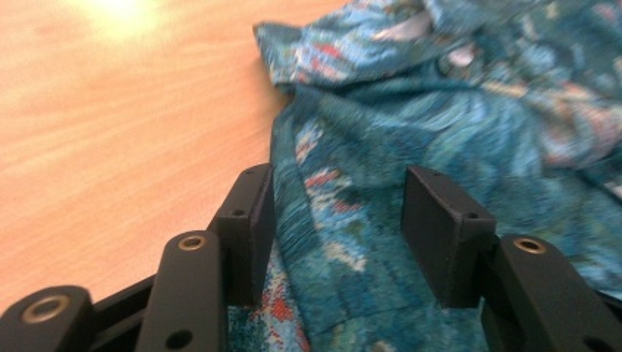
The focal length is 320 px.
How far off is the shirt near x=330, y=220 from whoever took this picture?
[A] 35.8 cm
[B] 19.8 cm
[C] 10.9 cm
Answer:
C
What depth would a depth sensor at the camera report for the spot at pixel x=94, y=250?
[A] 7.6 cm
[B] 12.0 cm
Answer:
B
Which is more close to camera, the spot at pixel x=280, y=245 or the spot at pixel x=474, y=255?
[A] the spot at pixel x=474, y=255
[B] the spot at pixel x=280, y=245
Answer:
A
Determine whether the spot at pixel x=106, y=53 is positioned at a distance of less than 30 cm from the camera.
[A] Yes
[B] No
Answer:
A
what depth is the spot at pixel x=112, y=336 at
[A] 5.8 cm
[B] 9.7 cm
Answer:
A
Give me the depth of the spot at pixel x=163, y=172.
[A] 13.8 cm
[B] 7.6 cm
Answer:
A
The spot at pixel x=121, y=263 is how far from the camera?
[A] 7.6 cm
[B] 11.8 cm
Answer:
B
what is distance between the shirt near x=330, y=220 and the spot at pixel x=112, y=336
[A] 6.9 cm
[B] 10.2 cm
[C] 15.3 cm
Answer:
A
